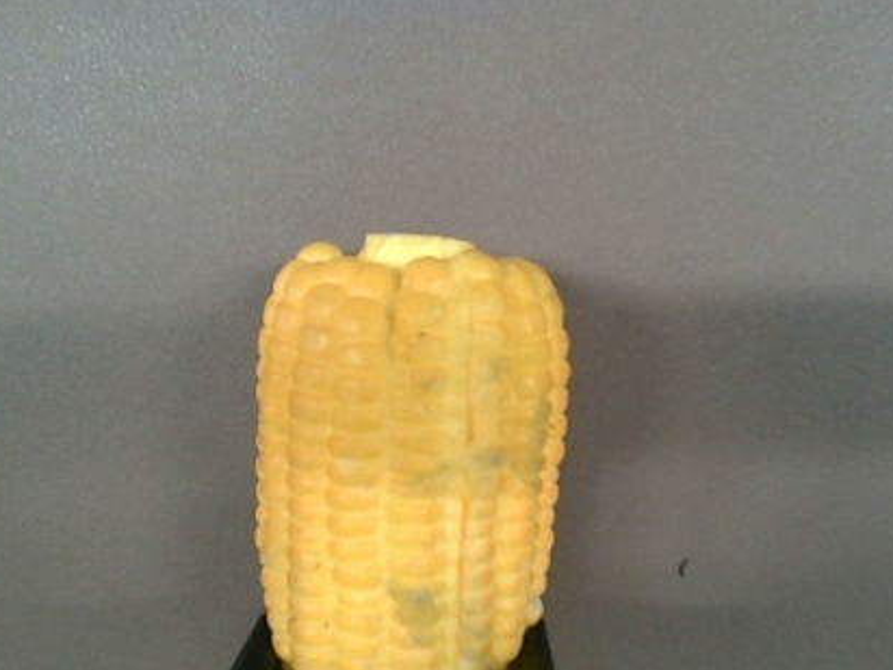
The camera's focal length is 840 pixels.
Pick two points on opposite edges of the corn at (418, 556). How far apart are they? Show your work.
Actual size ≈ 4.6 cm
Edge pixels: (260, 555), (549, 558)
Size in pixels = √((549 - 260)² + (558 - 555)²) = 289 px
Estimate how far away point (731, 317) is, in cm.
15.6
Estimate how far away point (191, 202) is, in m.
0.16
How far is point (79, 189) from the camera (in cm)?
15.8
